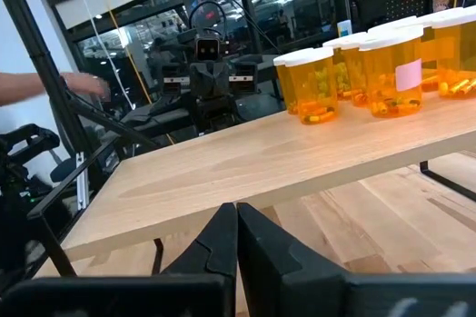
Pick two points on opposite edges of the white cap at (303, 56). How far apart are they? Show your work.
Physical span ≈ 4.3 cm
Endpoints: (286, 61), (332, 50)
Span in pixels = √((332 - 286)² + (61 - 50)²) = 47 px
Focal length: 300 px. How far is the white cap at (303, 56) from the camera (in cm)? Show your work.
Distance from the camera = focal length × physical span / span in pixels = 300 × 4.3 / 47 = 27.4 cm
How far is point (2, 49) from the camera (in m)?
2.768
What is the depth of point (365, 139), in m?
0.231
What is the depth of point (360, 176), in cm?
20.4
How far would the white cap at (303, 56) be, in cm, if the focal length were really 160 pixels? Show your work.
Distance from the camera = focal length × physical span / span in pixels = 160 × 4.3 / 47 = 14.6 cm
